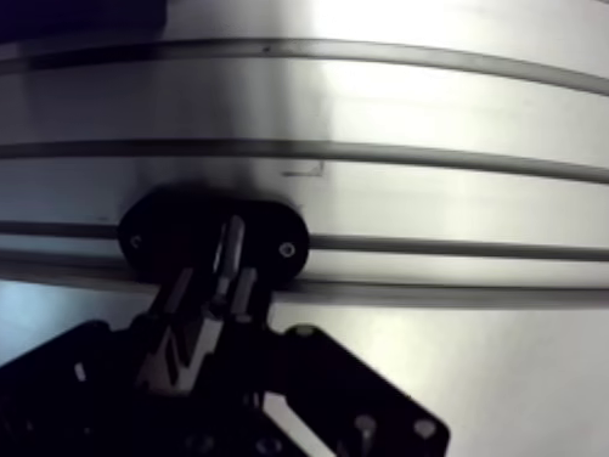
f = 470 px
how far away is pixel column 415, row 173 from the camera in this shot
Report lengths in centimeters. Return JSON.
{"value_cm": 23.0}
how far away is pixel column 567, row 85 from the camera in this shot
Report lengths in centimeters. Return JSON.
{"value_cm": 20.8}
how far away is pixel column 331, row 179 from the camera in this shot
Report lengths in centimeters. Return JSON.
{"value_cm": 23.3}
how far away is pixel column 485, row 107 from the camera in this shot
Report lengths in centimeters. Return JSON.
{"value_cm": 21.3}
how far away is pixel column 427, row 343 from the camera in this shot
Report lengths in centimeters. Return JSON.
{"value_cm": 26.1}
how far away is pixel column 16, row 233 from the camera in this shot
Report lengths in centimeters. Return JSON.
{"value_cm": 25.5}
